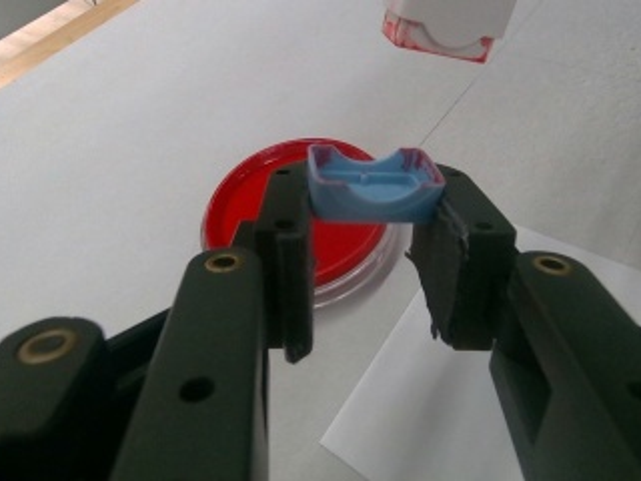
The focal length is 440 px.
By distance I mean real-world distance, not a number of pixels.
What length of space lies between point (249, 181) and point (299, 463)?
0.113 meters

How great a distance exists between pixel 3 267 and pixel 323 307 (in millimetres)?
158

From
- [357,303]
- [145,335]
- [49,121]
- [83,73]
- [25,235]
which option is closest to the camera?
[145,335]

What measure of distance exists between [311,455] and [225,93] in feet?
0.670

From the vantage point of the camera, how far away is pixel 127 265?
0.633 feet

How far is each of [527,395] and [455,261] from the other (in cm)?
2.6

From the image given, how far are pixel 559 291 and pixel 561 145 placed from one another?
0.463ft

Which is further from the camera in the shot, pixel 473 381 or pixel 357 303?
pixel 357 303

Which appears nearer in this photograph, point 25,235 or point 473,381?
point 473,381

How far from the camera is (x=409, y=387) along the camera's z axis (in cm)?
13.8

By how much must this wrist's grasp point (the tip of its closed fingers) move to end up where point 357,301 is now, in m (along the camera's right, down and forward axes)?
(0.005, 0.027, 0.052)

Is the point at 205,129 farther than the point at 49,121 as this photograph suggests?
No

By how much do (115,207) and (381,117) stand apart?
14.0 cm

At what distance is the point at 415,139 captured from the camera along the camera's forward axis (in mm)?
203

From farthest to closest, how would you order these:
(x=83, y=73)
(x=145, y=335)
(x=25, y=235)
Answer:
(x=83, y=73) → (x=25, y=235) → (x=145, y=335)

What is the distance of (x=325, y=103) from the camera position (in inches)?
9.17

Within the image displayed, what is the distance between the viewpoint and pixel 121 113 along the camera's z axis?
0.267m

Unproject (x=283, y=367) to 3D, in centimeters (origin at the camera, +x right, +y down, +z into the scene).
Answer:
(-1.3, 4.4, 15.1)

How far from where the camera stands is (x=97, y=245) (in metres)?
0.204

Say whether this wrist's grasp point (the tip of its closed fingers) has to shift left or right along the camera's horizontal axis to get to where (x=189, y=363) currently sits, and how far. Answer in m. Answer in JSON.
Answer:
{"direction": "left", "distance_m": 0.025}

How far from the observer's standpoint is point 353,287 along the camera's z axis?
0.162 meters

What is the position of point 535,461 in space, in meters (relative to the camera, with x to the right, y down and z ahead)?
(0.034, 0.035, 0.067)

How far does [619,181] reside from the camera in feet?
0.548

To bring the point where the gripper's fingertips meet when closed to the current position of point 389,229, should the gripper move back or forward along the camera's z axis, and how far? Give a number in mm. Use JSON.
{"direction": "forward", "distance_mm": 56}

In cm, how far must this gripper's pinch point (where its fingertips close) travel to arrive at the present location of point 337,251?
5.2

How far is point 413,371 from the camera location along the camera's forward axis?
0.462 ft

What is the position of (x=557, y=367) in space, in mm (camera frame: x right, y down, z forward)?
(33, 18, 59)
